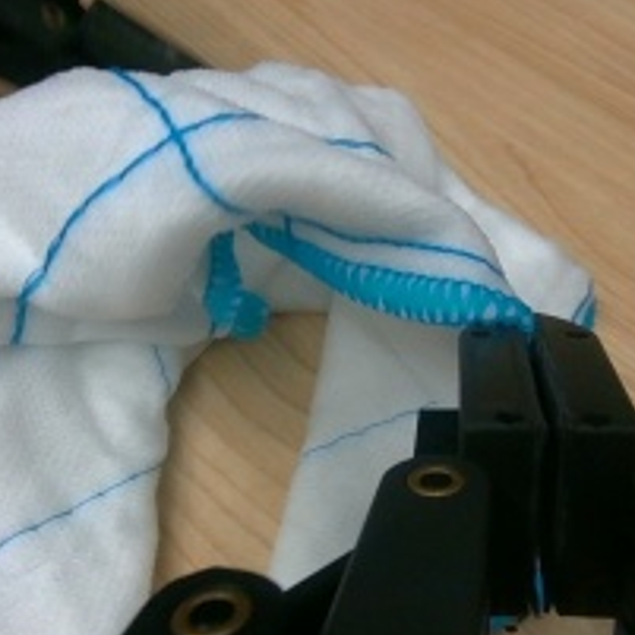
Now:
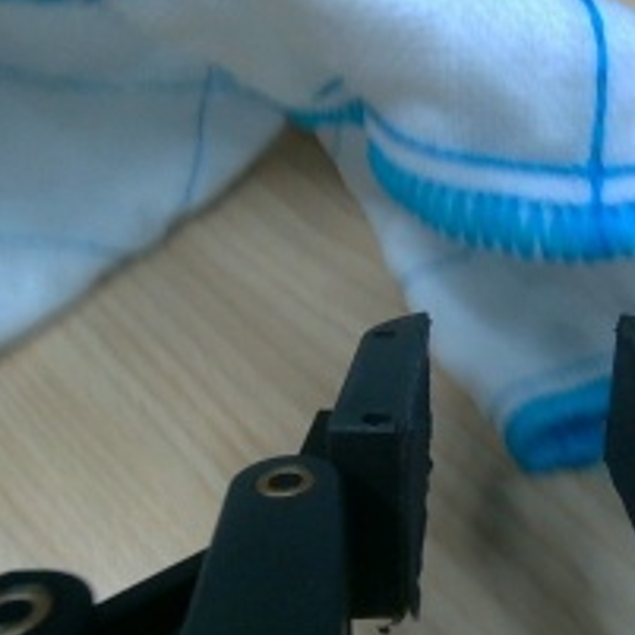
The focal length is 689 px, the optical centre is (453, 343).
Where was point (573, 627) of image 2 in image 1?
out of view
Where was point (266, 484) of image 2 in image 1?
on the gripper
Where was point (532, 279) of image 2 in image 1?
hidden
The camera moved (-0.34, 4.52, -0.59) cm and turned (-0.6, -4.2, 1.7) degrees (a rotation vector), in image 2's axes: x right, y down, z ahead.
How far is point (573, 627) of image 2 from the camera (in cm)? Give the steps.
Match in image 1: out of view, so can't triangulate
Depth by eye ~ 11.9 cm
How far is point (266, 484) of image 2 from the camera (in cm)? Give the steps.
Match in image 1: it moves with the camera, so can't triangulate
Depth by eye ~ 6.7 cm
